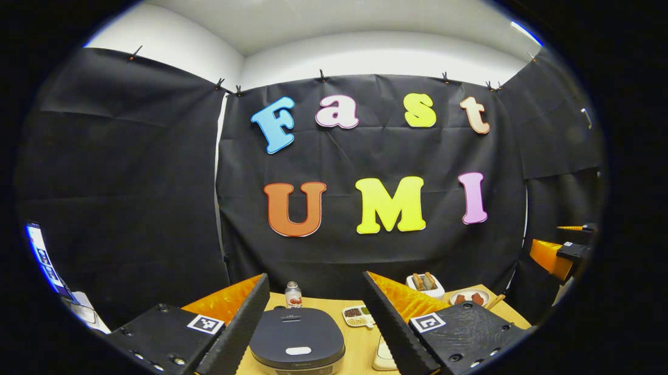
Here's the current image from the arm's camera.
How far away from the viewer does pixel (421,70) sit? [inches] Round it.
42 inches.
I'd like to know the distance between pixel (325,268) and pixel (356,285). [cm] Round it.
18 centimeters.
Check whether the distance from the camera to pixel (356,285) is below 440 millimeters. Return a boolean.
False
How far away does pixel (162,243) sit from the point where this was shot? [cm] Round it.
58 centimeters.
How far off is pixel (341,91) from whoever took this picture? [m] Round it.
1.00 meters.
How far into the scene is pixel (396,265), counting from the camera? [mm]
809 millimeters.
